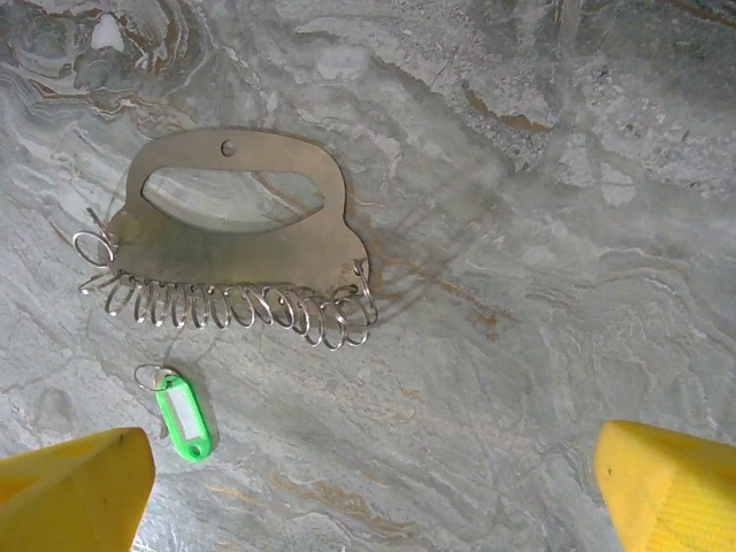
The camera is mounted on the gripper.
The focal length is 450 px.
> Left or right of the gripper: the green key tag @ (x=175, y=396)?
To grasp the green key tag @ (x=175, y=396), the jaws have to slide left.
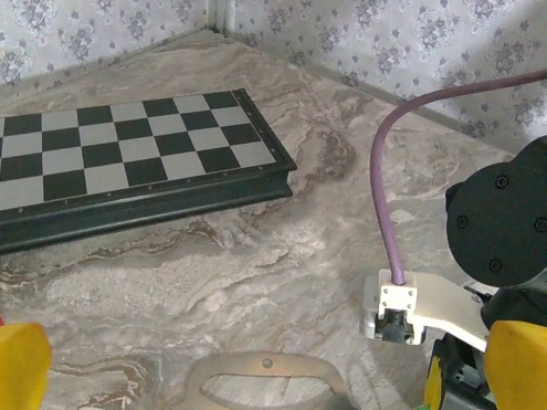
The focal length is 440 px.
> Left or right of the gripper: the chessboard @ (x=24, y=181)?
To grasp the chessboard @ (x=24, y=181), the jaws have to slide left.
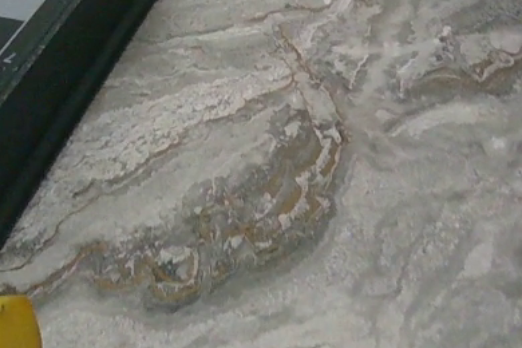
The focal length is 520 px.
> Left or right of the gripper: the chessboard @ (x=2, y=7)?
To grasp the chessboard @ (x=2, y=7), the jaws have to slide left.
